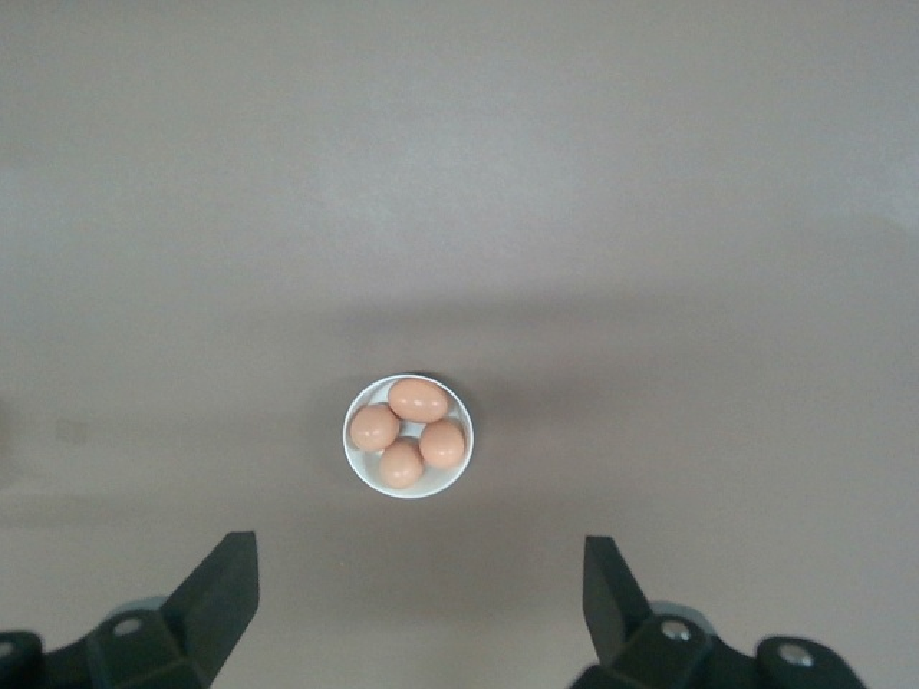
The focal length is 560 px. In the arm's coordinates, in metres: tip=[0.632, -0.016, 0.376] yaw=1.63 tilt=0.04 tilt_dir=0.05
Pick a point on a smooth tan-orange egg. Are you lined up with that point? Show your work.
Smooth tan-orange egg: pixel (441, 444)
Where the gripper would land: (448, 346)
Offset right in the image ≈ -0.007 m
Offset up in the image ≈ -0.084 m
Image right, in the arm's axes = (cos(yaw), sin(yaw)) = (cos(1.63), sin(1.63)) = (-0.059, 0.998)
Image up, in the arm's axes = (-sin(yaw), cos(yaw)) = (-0.998, -0.059)
Move = offset right * image right + offset up * image up = -0.007 * (-0.059, 0.998) + (-0.084) * (-0.998, -0.059) = (0.084, -0.002) m
Target = tip + move = (0.632, -0.016) + (0.084, -0.002) = (0.716, -0.018) m
Distance to move = sqrt(0.084^2 + (-0.002)^2) = 0.084 m
Lined up (within 0.02 m)? 0.084 >= 0.02, so no
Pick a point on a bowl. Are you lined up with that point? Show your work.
Bowl: pixel (365, 462)
Where the gripper would land: (448, 346)
Offset right in the image ≈ -0.080 m
Offset up in the image ≈ -0.106 m
Image right, in the arm's axes = (cos(yaw), sin(yaw)) = (cos(1.63), sin(1.63)) = (-0.059, 0.998)
Image up, in the arm's axes = (-sin(yaw), cos(yaw)) = (-0.998, -0.059)
Move = offset right * image right + offset up * image up = -0.080 * (-0.059, 0.998) + (-0.106) * (-0.998, -0.059) = (0.111, -0.074) m
Target = tip + move = (0.632, -0.016) + (0.111, -0.074) = (0.743, -0.090) m
Distance to move = sqrt(0.111^2 + (-0.074)^2) = 0.133 m
Lined up (within 0.02 m)? 0.133 >= 0.02, so no
